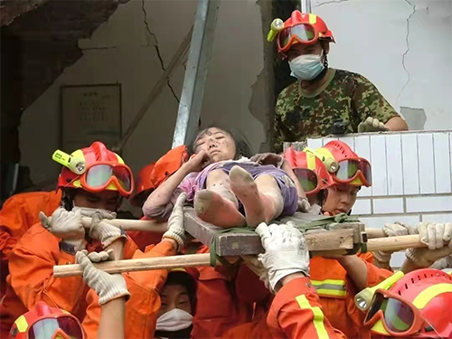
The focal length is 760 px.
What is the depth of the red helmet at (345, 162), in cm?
399.8
